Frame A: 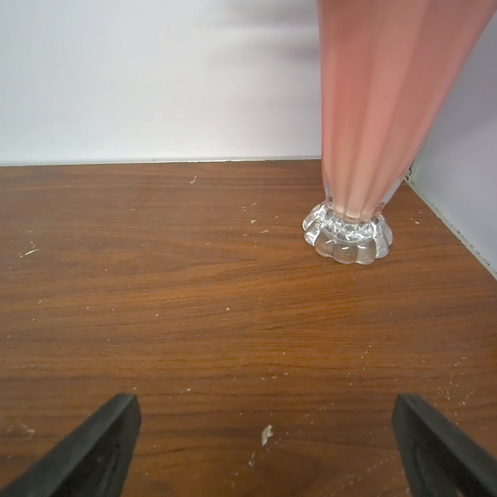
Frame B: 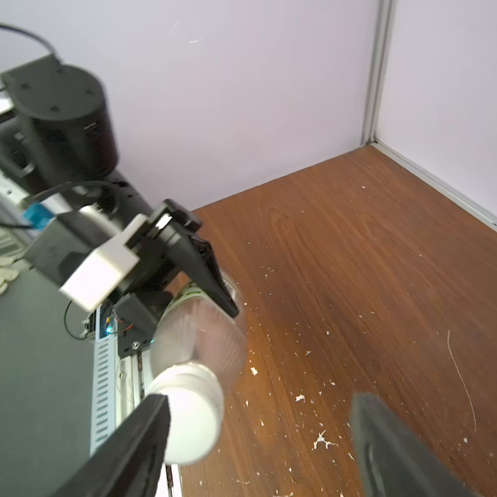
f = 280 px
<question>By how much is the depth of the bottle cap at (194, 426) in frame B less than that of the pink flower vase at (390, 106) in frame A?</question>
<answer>5.8 cm</answer>
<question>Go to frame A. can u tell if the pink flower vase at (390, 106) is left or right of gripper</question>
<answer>right</answer>
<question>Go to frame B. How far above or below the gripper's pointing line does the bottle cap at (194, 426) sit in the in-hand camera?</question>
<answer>down: 3.9 cm</answer>
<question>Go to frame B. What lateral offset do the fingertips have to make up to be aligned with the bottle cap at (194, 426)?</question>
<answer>left: 2.6 cm</answer>
